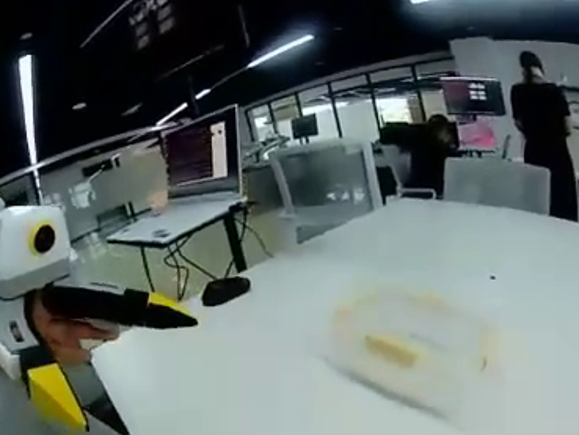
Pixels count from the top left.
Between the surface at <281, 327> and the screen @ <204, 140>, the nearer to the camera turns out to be the surface at <281, 327>.
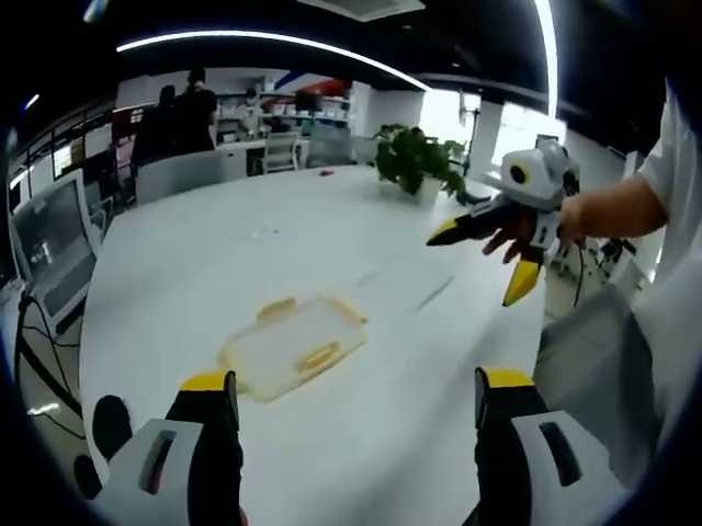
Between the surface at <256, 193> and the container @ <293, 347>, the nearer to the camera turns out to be the container @ <293, 347>.
